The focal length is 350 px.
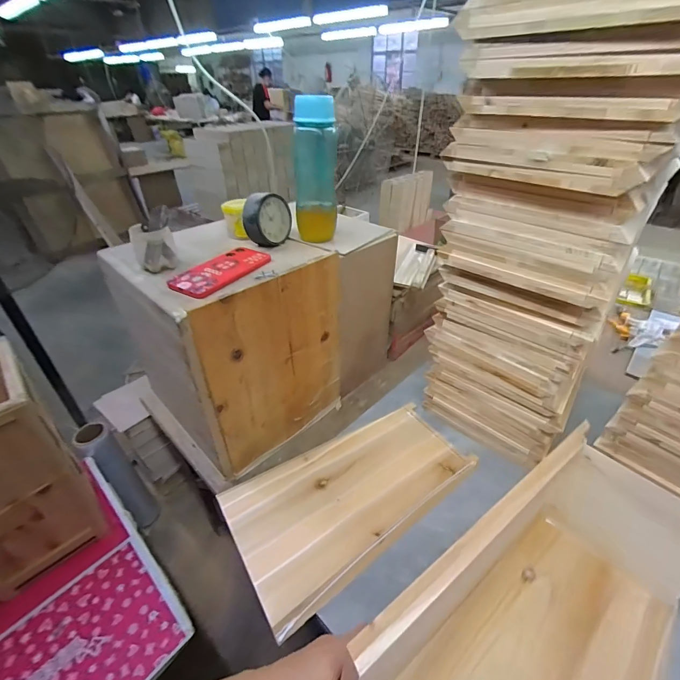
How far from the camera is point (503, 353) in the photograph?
23.90 inches

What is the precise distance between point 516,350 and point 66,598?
100.5 cm

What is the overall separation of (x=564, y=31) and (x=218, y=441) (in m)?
0.705

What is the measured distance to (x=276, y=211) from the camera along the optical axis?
2.183ft

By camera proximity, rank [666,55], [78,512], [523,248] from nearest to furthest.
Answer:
[666,55], [523,248], [78,512]

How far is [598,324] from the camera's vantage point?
0.502 m

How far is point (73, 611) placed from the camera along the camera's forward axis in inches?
27.41

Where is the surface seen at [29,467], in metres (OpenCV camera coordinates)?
(-0.564, 0.231, 0.634)

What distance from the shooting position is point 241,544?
0.548 m

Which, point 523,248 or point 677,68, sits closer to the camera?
point 677,68

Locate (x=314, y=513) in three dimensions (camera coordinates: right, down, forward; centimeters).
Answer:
(-4.3, 29.4, 59.2)

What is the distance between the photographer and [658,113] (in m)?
0.342

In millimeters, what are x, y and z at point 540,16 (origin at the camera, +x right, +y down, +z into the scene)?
(207, -333, 360)

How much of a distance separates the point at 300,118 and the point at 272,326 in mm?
340

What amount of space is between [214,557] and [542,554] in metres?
0.993

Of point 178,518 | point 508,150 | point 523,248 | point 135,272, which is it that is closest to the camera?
point 508,150

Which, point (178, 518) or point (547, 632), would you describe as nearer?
point (547, 632)

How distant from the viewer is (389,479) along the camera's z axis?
646mm

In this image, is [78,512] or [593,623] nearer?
[593,623]

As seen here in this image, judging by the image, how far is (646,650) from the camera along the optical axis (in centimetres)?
44.3

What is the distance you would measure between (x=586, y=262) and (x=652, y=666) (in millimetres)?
510

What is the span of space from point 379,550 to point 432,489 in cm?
14.5

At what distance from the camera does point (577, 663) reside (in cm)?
43.4
